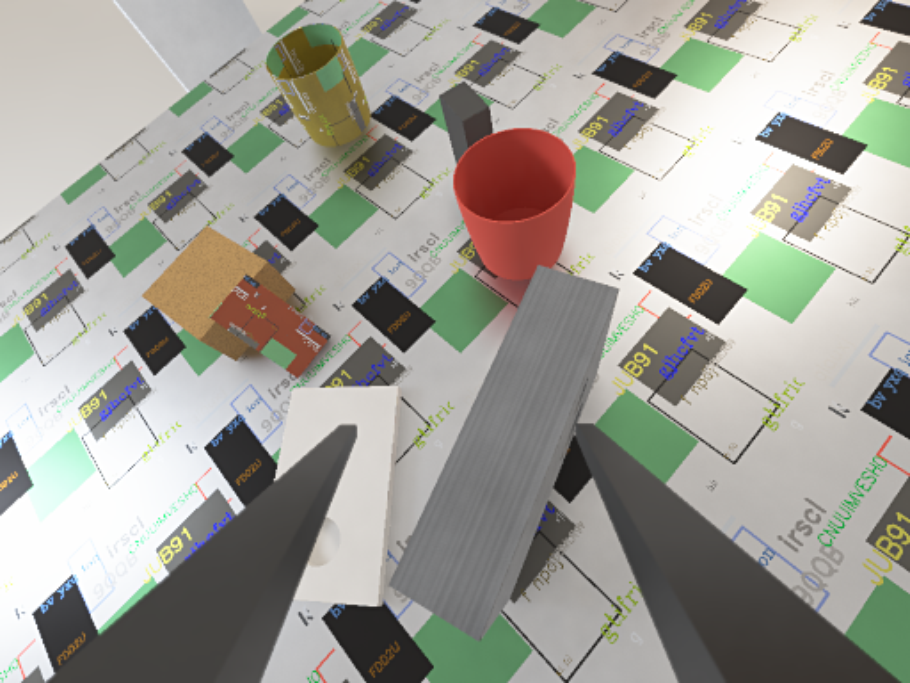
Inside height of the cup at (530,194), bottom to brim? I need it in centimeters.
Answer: 9 cm
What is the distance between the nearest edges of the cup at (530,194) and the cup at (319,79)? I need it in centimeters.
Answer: 21 cm
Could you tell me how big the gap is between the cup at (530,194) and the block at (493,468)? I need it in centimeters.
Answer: 7 cm
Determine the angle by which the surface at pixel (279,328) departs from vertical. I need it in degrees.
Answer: 54 degrees
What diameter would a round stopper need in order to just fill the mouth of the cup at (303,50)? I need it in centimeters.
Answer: 9 cm
